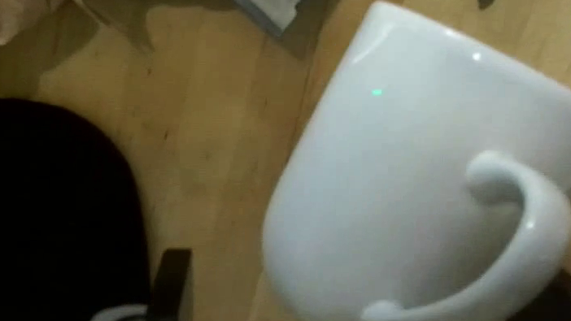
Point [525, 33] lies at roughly 9.3 inches from the camera.
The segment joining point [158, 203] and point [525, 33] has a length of 6.1 inches.
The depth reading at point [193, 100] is 9.0 inches.
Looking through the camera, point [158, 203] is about 9.4 inches away.
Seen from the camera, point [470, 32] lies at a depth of 9.2 inches.
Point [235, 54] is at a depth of 8.9 inches.
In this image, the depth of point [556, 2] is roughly 9.2 inches.
